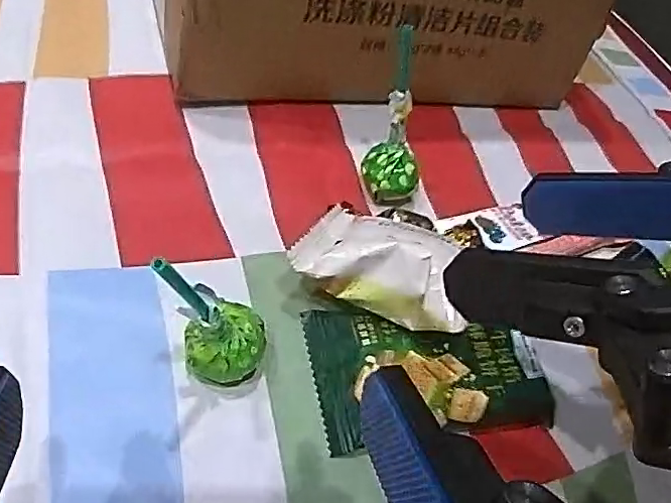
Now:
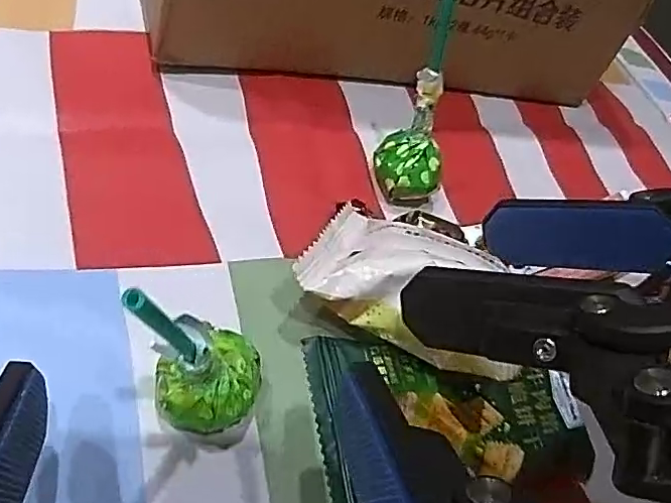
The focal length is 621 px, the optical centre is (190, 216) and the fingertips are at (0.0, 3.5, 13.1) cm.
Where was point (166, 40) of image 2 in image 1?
[185, 81]
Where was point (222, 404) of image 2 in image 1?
[234, 358]
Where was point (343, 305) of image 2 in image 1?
[329, 283]
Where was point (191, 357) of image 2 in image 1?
[206, 316]
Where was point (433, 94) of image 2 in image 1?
[403, 111]
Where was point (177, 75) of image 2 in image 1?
[196, 109]
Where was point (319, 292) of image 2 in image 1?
[309, 273]
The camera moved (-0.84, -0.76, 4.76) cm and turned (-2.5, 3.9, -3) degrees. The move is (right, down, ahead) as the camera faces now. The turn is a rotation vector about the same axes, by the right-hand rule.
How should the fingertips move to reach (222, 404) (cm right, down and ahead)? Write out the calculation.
In image 1: (234, 358)
Lens distortion: small
Corrected for the turn = (234, 358) rotated by (2.5, -3.9, 3) degrees = (185, 330)
Shift in y = 330 - 404 = -74 px
Pixels from centre = 330 - 216 = 114 px
Depth = (focal length * move down - pixels from centre * move ahead) / shift = (621 * (-0.76) - 114 * 4.76) / (-74) = (-471.96 - 542.64) / (-74) = -1014.6 / (-74) = 13.7 cm
Right of the camera = (x - centre x) * depth / focal length = (222 - 190) * 13.7 / 621 = 0.7 cm
Down from the camera = (y - centre y) * depth / focal length = (404 - 216) * 13.7 / 621 = 4.1 cm
From the fingertips = (right, down, depth) - fingertips = (0.7, 4.1, 13.7) - (0.0, 3.5, 13.1) = (0.7, 0.6, 0.6) cm
Is that point where the fingertips would close? maybe
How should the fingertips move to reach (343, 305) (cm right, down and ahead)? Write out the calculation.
In image 1: (329, 283)
Lens distortion: small
Corrected for the turn = (329, 283) rotated by (2.5, -3.9, 3) degrees = (282, 261)
Shift in x = 282 - 343 = -61 px
Pixels from centre = 282 - 190 = 92 px
Depth = (focal length * move right - pixels from centre * move ahead) / shift = (621 * (-0.84) - 92 * 4.76) / (-61) = (-521.64 - 437.92) / (-61) = -959.56 / (-61) = 15.7 cm
Right of the camera = (x - centre x) * depth / focal length = (343 - 190) * 15.7 / 621 = 3.9 cm
Down from the camera = (y - centre y) * depth / focal length = (305 - 216) * 15.7 / 621 = 2.3 cm
From the fingertips = (right, down, depth) - fingertips = (3.9, 2.3, 15.7) - (0.0, 3.5, 13.1) = (3.9, -1.2, 2.6) cm
Is that point where the fingertips would close? no
